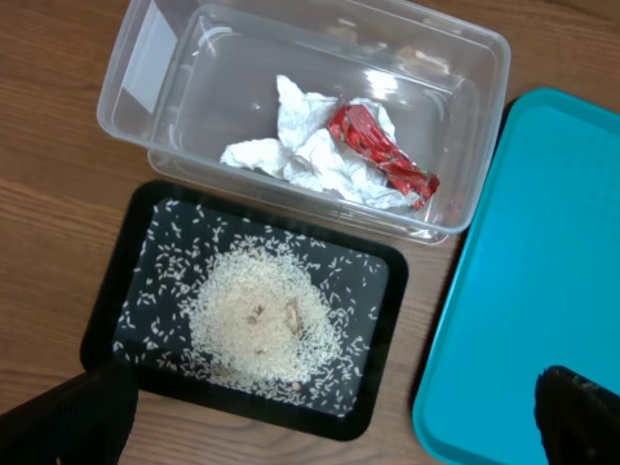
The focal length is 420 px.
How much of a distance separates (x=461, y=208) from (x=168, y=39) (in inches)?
12.40

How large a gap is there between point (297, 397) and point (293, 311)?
85 millimetres

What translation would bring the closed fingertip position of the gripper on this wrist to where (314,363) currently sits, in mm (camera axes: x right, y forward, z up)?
(0, 328, -98)

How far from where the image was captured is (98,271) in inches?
16.93

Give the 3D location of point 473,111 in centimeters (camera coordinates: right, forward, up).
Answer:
(16.1, 40.1, 11.9)

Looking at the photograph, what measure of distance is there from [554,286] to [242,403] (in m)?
0.351

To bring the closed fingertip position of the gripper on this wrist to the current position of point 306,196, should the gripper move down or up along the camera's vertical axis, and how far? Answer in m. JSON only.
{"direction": "up", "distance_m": 0.066}

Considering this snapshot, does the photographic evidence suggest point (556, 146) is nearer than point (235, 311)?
No

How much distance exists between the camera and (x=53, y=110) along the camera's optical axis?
0.446 m

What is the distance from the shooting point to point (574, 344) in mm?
433

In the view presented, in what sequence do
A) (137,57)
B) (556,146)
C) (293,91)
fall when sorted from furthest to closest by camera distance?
(556,146), (293,91), (137,57)

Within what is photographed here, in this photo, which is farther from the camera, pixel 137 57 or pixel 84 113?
pixel 84 113

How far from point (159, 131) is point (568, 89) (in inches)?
17.95

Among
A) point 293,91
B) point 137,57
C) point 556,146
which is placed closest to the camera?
point 137,57

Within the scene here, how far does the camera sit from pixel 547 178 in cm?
45.0

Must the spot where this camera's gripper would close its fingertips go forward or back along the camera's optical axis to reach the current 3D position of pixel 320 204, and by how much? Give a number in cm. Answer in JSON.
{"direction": "forward", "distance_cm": 32.8}

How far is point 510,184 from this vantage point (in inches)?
17.64

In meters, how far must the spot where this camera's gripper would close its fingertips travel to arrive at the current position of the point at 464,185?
0.311

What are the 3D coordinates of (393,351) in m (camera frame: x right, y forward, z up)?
(0.087, 0.430, -0.124)

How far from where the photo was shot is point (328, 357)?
424 mm

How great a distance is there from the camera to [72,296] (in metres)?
0.428

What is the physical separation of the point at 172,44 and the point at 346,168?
0.694 ft

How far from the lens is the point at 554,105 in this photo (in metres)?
0.454

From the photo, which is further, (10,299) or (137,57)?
(10,299)

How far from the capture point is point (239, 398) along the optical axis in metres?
0.418

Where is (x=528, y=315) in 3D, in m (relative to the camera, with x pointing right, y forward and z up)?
(0.236, 0.435, -0.090)

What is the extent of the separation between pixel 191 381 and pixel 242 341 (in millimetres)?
61
